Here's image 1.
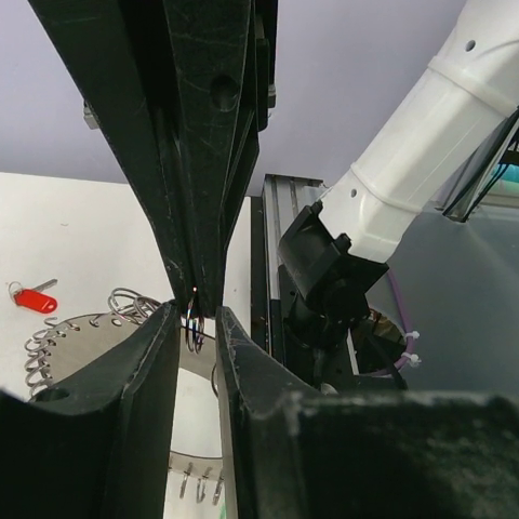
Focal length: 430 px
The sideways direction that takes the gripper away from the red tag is right.
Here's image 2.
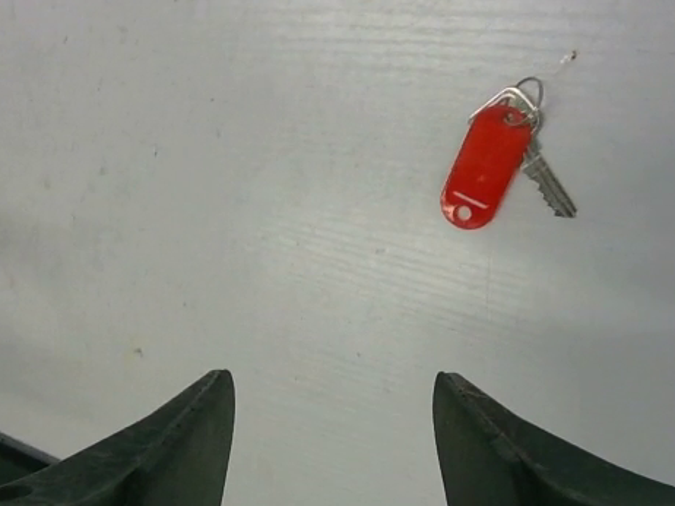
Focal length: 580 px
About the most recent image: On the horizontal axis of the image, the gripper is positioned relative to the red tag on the left.
